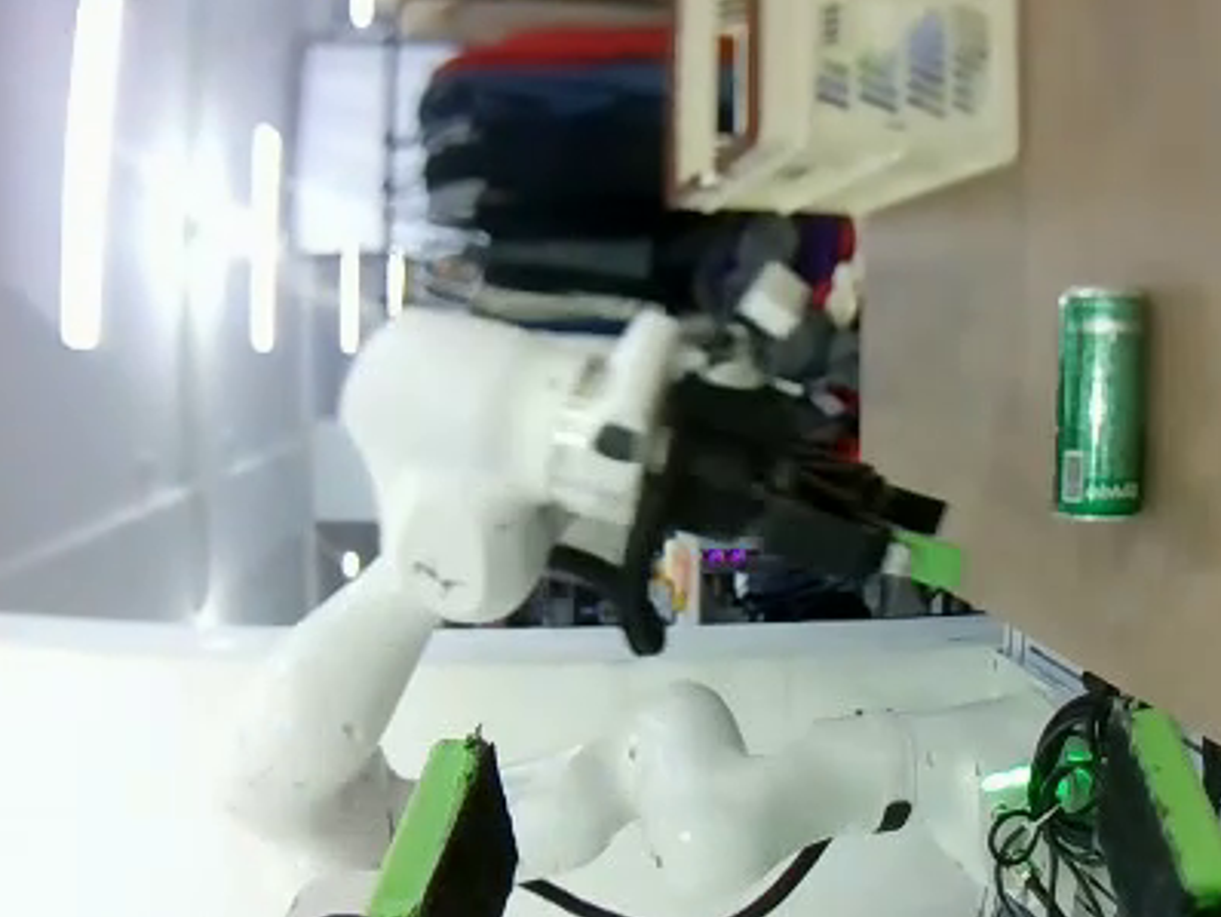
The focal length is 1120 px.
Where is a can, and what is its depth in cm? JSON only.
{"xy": [1102, 406], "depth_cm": 60.5}
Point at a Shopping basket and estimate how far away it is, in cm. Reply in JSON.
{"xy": [857, 10], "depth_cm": 73.1}
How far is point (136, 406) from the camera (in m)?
2.609
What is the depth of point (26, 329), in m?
2.073
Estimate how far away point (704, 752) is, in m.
0.873
